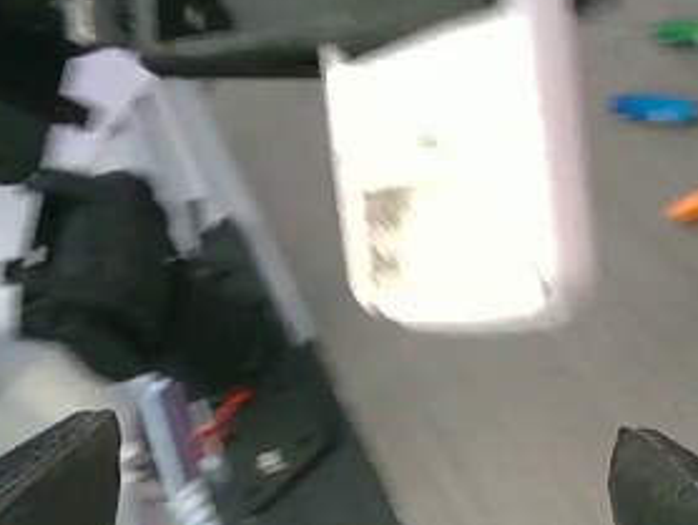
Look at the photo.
Where along the depth axis is the spot at pixel column 438, row 13, counting from the camera?
A: 0.08 m
B: 0.04 m
C: 0.16 m
Answer:
C
Could you estimate how far the spot at pixel column 325, row 405 is from the camera?
A: 1.00 m
B: 2.01 m
C: 0.50 m
Answer:
C
Tell me how far into the scene the spot at pixel column 485, row 94 sits, measured from the camera.
A: 0.17 m
B: 0.06 m
C: 0.10 m
D: 0.28 m
Answer:
A
Find the depth of the spot at pixel column 395, row 16.
A: 0.12 m
B: 0.17 m
Answer:
B
